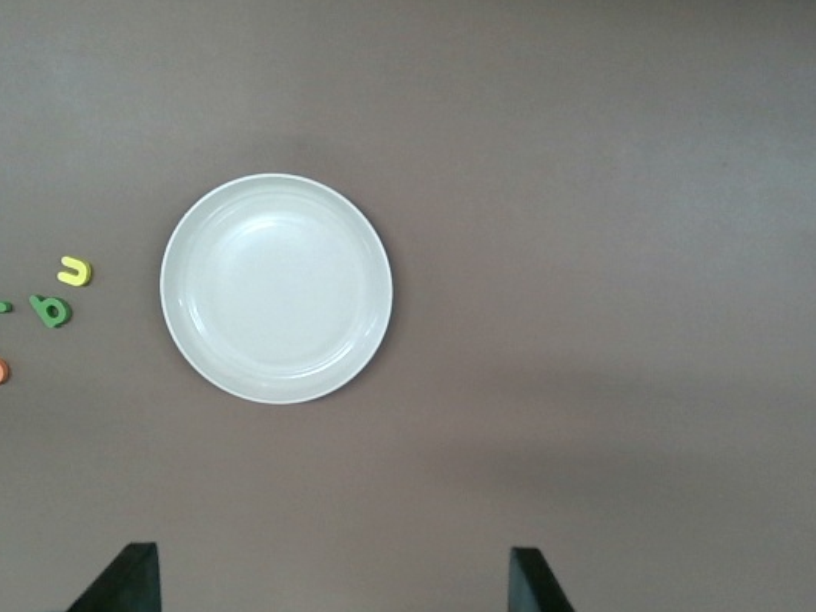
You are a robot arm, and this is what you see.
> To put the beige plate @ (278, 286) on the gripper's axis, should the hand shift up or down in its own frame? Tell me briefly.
Go up.
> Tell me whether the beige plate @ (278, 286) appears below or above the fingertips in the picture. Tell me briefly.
In the picture, the beige plate @ (278, 286) is above the fingertips.
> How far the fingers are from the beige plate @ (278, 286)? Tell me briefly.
Close to 39.2 centimeters.
